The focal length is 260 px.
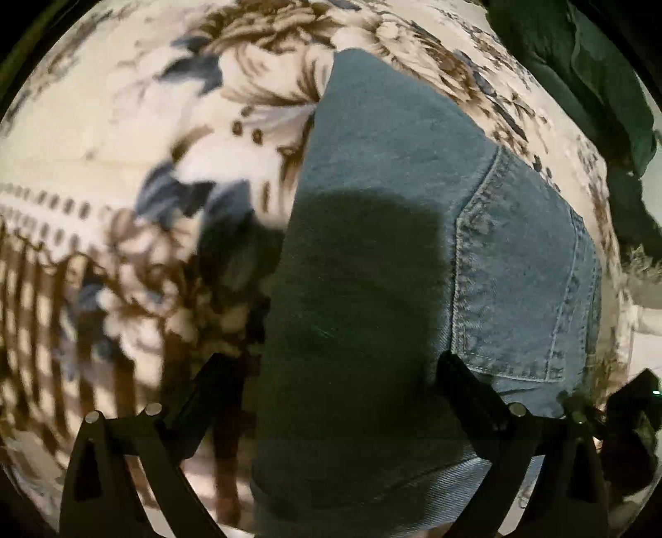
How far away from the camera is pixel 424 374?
0.359 ft

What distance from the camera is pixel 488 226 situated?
0.14m

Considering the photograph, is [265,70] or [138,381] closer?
[138,381]

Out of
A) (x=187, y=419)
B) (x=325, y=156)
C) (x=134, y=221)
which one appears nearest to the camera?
(x=187, y=419)

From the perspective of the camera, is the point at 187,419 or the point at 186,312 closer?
the point at 187,419

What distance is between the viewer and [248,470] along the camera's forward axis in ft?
0.30

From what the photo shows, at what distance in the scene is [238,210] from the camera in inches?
4.12

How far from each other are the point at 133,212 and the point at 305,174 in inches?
3.55

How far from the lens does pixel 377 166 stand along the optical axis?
12.3 cm

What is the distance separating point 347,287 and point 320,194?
46 mm

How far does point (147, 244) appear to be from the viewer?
92 mm

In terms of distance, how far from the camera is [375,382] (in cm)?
10.3

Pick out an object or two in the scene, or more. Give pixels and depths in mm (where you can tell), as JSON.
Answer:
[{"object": "dark green garment", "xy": [579, 83]}, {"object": "jeans", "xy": [372, 290], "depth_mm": 111}, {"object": "back pocket", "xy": [526, 282]}, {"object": "floral blanket", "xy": [124, 145]}]

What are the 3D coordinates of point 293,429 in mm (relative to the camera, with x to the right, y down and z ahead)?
(-18, 63, 94)

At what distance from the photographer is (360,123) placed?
125mm

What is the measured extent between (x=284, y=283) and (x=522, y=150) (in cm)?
25.8

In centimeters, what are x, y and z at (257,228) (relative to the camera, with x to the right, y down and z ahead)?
(-3.4, -2.3, 10.6)

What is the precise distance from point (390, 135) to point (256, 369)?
5.62 inches
